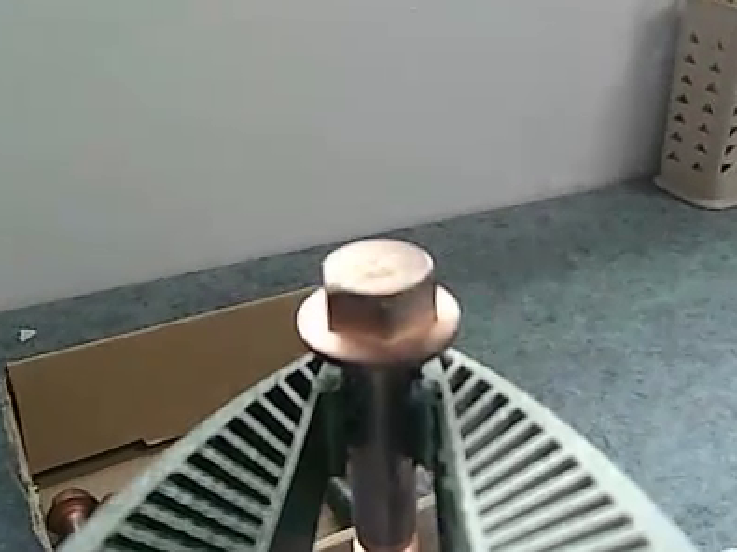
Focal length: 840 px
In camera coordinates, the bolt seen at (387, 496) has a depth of 0.134 meters.
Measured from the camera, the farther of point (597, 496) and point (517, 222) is point (517, 222).
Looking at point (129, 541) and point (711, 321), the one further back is point (711, 321).
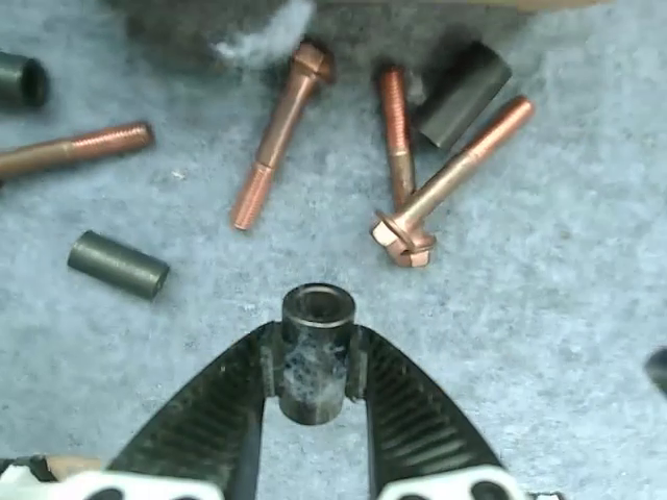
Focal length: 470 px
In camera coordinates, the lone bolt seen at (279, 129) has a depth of 0.170 meters.
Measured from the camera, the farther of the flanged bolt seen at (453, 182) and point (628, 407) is point (628, 407).
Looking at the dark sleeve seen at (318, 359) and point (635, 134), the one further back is point (635, 134).
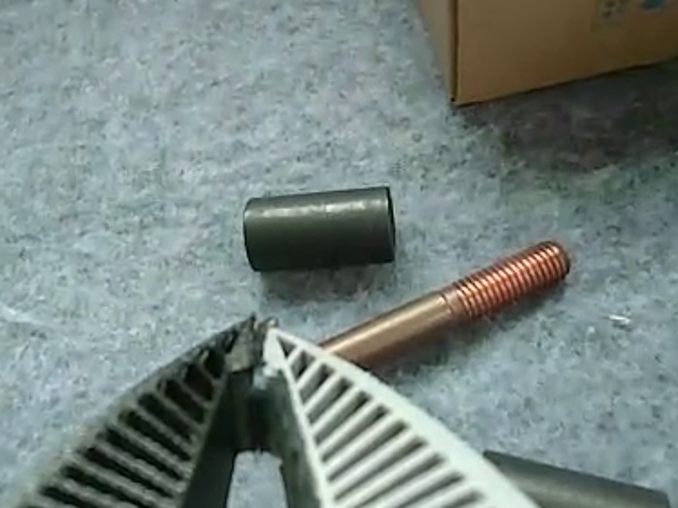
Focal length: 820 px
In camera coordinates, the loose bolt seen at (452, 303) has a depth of 0.182 meters.
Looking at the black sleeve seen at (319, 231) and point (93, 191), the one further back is point (93, 191).
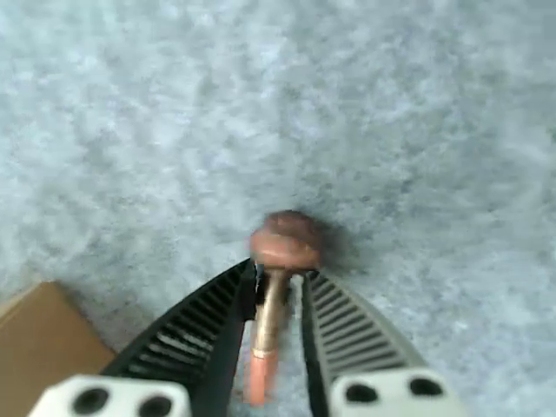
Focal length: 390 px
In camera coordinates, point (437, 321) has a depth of 0.149 meters.
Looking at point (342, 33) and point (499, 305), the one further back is point (499, 305).
